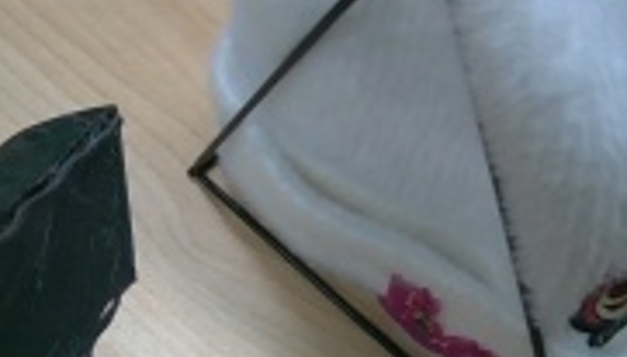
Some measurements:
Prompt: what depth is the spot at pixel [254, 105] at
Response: About 24.8 cm from the camera.

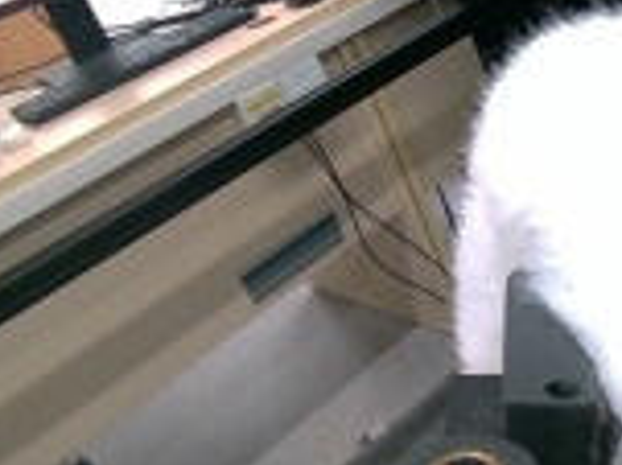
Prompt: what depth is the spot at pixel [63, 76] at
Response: About 174.8 cm from the camera.

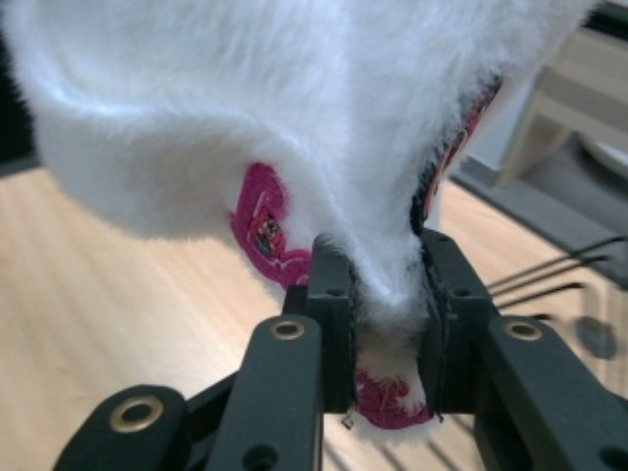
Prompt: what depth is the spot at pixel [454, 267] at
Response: About 8.4 cm from the camera.

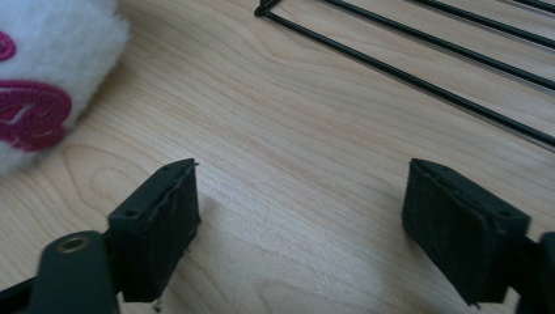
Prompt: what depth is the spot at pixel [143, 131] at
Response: About 12.3 cm from the camera.

